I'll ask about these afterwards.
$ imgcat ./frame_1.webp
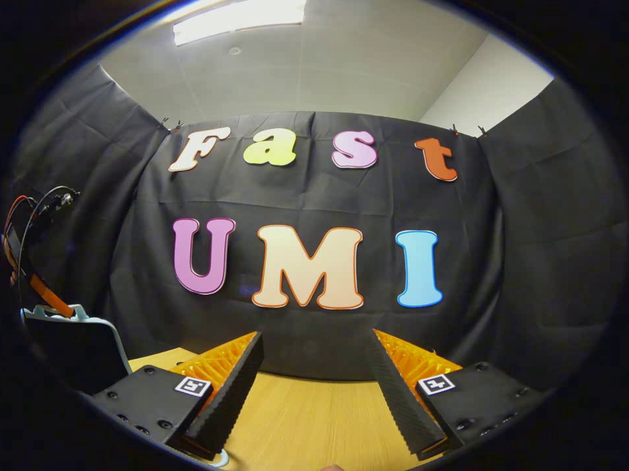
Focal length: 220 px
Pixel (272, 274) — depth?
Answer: 26.5 inches.
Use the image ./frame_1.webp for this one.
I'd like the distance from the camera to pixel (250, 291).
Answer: 25.8 inches.
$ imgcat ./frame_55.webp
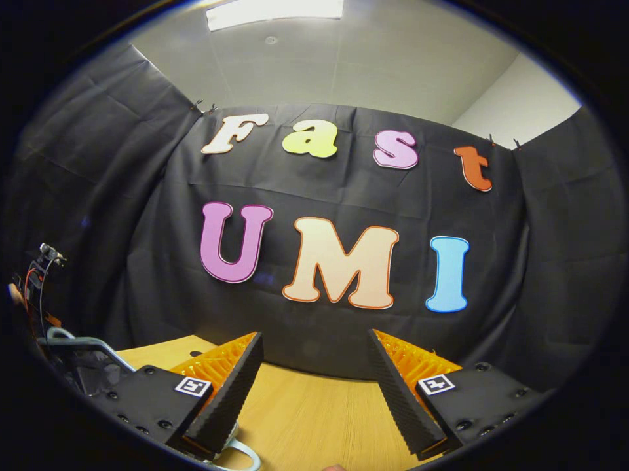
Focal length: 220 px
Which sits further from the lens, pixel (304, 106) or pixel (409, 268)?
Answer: Pixel (304, 106).
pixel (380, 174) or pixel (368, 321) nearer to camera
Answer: Pixel (368, 321).
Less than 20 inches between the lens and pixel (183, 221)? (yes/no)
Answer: No.
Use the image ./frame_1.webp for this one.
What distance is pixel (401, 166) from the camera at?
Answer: 32.1 inches.
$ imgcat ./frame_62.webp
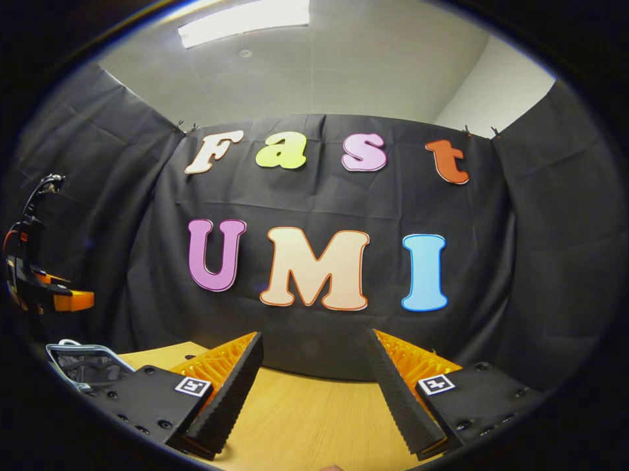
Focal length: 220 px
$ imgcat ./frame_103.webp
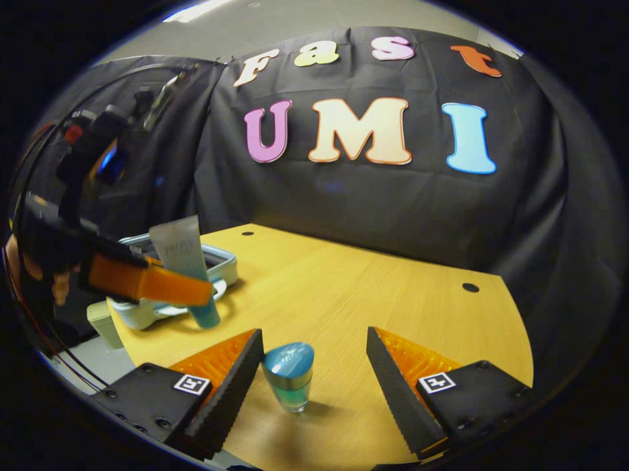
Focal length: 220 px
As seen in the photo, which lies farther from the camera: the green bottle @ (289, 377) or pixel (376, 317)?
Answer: Pixel (376, 317).
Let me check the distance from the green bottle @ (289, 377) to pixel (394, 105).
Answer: 34.7 inches.
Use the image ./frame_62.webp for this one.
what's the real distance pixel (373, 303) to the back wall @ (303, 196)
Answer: 20.1 inches.
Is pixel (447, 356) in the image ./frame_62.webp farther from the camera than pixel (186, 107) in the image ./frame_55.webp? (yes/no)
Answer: No.
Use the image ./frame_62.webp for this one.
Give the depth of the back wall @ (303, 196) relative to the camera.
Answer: 31.4 inches.
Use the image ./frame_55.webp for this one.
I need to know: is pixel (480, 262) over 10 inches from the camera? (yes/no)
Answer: Yes.
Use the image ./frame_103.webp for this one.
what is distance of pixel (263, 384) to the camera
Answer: 8.5 inches.
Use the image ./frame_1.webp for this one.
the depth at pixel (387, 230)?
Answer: 29.2 inches.
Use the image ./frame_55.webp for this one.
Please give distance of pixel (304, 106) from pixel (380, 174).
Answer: 23.6 inches.
